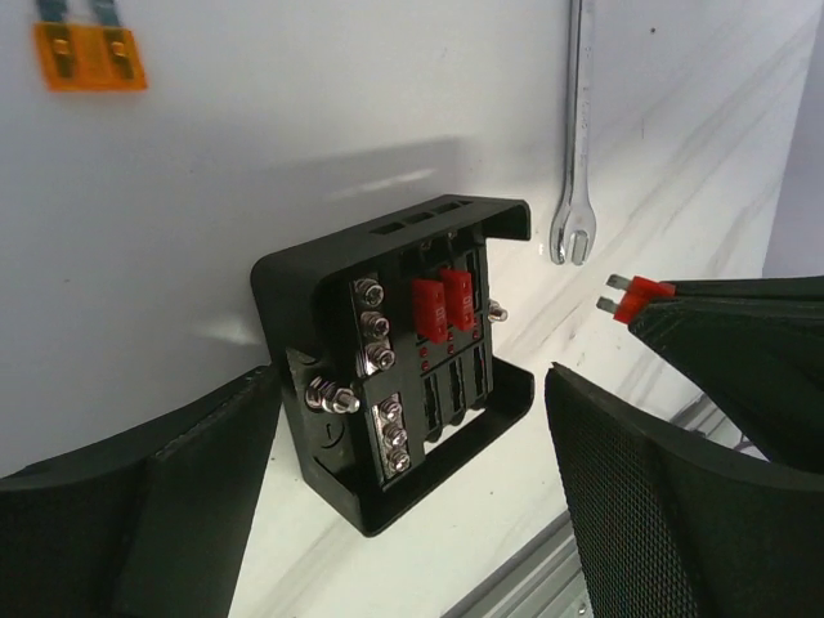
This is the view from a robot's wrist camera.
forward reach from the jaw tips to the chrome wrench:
0.105 meters
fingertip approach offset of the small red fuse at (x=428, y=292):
0.014 meters
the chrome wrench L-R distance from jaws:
Right 0.084 meters
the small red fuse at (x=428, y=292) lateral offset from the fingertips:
Right 0.011 meters
